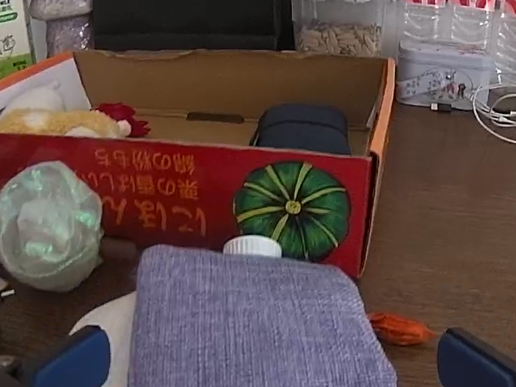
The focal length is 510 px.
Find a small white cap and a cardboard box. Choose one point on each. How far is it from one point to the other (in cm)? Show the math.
Small white cap: pixel (253, 244), depth: about 24.3 cm
Cardboard box: pixel (193, 183), depth: about 25.5 cm
Gap across the image: about 4.4 cm
Depth gap = 25.5 - 24.3 = 1.2 cm
Distance = sqrt(gap across the image^2 + depth gap^2) = sqrt(4.4^2 + 1.2^2) = 4.6 cm
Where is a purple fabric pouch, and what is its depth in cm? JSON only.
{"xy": [261, 363], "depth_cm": 17.2}
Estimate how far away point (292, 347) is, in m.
0.177
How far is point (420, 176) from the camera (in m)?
0.377
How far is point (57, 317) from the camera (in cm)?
23.8
